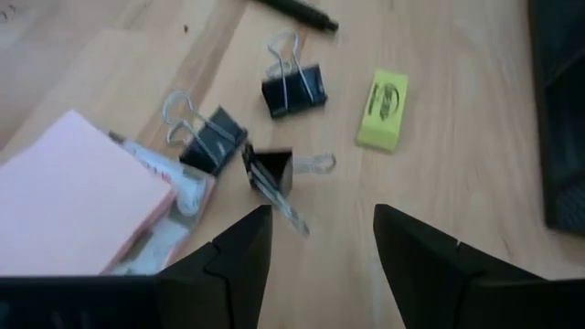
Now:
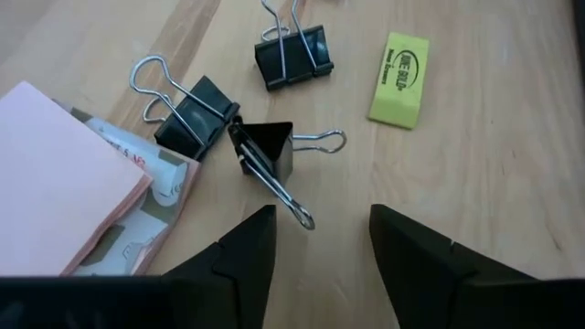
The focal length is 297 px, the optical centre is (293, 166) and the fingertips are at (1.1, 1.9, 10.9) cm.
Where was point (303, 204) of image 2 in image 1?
[300, 215]
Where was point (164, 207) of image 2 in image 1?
[186, 216]
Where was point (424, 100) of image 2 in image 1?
[403, 127]
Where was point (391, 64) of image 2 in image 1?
[376, 97]
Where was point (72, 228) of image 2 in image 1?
[112, 234]
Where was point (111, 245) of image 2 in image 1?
[143, 248]
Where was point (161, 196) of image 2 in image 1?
[184, 208]
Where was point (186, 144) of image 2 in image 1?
[205, 162]
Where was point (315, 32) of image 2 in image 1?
[312, 70]
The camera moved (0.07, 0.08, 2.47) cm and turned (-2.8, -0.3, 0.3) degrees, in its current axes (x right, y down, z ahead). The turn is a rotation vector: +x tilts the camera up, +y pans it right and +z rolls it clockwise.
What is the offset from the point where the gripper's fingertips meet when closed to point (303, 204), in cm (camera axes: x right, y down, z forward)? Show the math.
Same point in image 1: (300, 215)
Lens distortion: small
With the camera's turn undone = (300, 215) rotated by (2.8, 0.3, -0.3) degrees = (302, 200)
Disparity in y = 200 − 204 = -4 px, too small to triangulate
Depth by eye ≈ 11.7 cm
Right of the camera = (x − centre x) × depth ÷ focal length = (303 − 293) × 11.7 ÷ 297 = 0.4 cm
Down from the camera = (y − centre y) × depth ÷ focal length = (204 − 166) × 11.7 ÷ 297 = 1.5 cm
From the fingertips = (right, down, depth) − fingertips = (0.4, 1.5, 11.7) − (1.1, 1.9, 10.9) = (-0.7, -0.4, 0.8) cm
Between the fingers? maybe
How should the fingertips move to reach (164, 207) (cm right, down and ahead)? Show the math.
Same point in image 1: (186, 216)
Lens distortion: small
With the camera's turn undone = (186, 216) rotated by (2.8, 0.3, -0.3) degrees = (189, 202)
Disparity in x = 189 − 164 = 25 px
Pixels from centre = 189 − 293 = -104 px
Depth = (focal length × move right − pixels from centre × move ahead) ÷ disparity = (297 × 0.07 − (-104) × 2.47) ÷ 25 = (20.79 − (-256.88)) ÷ 25 = 277.67 ÷ 25 = 11.1 cm
Right of the camera = (x − centre x) × depth ÷ focal length = (164 − 293) × 11.1 ÷ 297 = -4.8 cm
Down from the camera = (y − centre y) × depth ÷ focal length = (207 − 166) × 11.1 ÷ 297 = 1.5 cm
From the fingertips = (right, down, depth) − fingertips = (-4.8, 1.5, 11.1) − (1.1, 1.9, 10.9) = (-5.9, -0.4, 0.2) cm
Between the fingers? no
